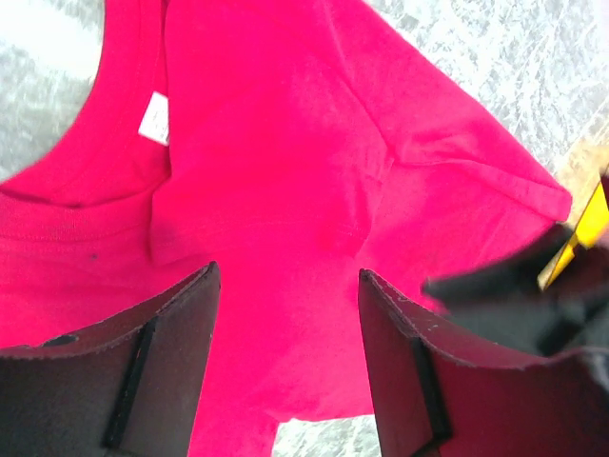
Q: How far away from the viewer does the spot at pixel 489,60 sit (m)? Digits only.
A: 0.389
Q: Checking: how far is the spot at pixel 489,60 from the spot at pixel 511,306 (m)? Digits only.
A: 0.276
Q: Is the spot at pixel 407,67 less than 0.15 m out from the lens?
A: No
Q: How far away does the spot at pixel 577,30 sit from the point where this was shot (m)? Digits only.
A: 0.477
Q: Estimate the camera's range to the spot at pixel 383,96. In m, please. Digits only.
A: 0.307
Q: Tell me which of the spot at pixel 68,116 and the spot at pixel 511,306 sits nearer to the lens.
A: spot at pixel 68,116
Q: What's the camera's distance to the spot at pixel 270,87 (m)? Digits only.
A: 0.251
